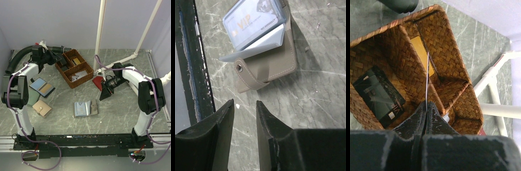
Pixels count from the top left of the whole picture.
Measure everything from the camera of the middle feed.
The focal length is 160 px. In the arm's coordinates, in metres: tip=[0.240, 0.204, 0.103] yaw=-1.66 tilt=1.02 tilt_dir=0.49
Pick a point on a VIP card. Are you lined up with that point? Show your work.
VIP card: at (253, 23)
Going straight down, the gripper lands at: (290, 93)
Offset right in the image ≈ -0.048 m
Offset up in the image ≈ 0.101 m
Image right, in the arm's axes = (cos(yaw), sin(yaw)) = (cos(-1.66), sin(-1.66)) = (-0.089, -0.996)
Image up, in the arm's axes = (-sin(yaw), cos(yaw)) = (0.996, -0.089)
Move = offset right × image right + offset up × image up = -0.048 × (-0.089, -0.996) + 0.101 × (0.996, -0.089) = (0.105, 0.039) m
Goal = tip + move = (0.240, 0.204) + (0.105, 0.039) = (0.345, 0.243) m
Distance to move = √(0.105² + 0.039²) = 0.112 m
Lined up (within 0.02 m)? 0.112 ≥ 0.02, so no
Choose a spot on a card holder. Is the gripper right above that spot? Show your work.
Card holder: at (274, 68)
Going straight down, the gripper lands at: (290, 93)
Offset right in the image ≈ -0.005 m
Offset up in the image ≈ 0.036 m
Image right, in the arm's axes = (cos(yaw), sin(yaw)) = (cos(-1.66), sin(-1.66)) = (-0.089, -0.996)
Image up, in the arm's axes = (-sin(yaw), cos(yaw)) = (0.996, -0.089)
Move = offset right × image right + offset up × image up = -0.005 × (-0.089, -0.996) + 0.036 × (0.996, -0.089) = (0.036, 0.002) m
Goal = tip + move = (0.240, 0.204) + (0.036, 0.002) = (0.276, 0.206) m
Distance to move = √(0.036² + 0.002²) = 0.036 m
Lined up (within 0.02 m)? 0.036 ≥ 0.02, so no
